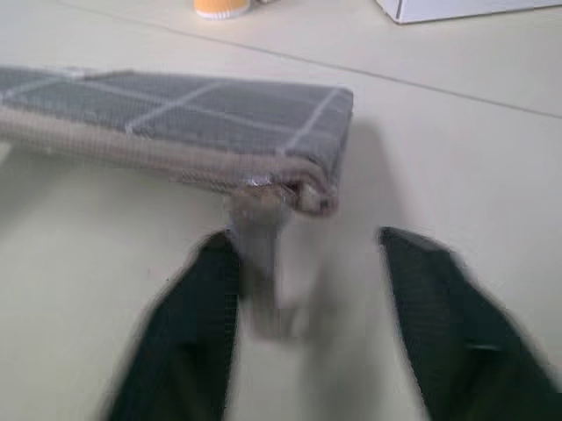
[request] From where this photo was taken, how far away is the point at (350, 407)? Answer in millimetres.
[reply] Looks like 101 mm.
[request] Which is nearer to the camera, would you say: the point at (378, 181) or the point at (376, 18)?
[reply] Pretty sure it's the point at (378, 181).
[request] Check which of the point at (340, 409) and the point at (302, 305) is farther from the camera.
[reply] The farther one is the point at (302, 305).
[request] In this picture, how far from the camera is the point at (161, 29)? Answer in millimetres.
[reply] Approximately 333 mm.
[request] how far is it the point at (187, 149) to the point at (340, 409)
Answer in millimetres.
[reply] Straight line: 85 mm.
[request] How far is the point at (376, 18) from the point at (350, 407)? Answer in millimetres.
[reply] Around 310 mm.
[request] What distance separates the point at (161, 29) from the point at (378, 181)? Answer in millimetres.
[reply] Looks like 283 mm.
